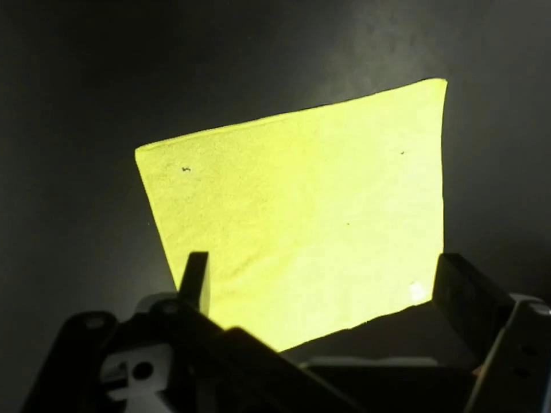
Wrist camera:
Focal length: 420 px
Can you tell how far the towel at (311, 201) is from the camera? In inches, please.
The towel at (311, 201) sits about 19.8 in away.
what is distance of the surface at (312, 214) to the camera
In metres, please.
Approximately 0.510 m.
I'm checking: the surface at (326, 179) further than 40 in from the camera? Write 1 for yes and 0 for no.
0
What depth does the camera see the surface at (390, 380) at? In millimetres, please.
Depth: 93 mm.
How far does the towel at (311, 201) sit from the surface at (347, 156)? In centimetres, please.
Close to 6.6 cm.
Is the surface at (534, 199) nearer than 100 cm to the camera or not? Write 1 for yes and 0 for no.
1
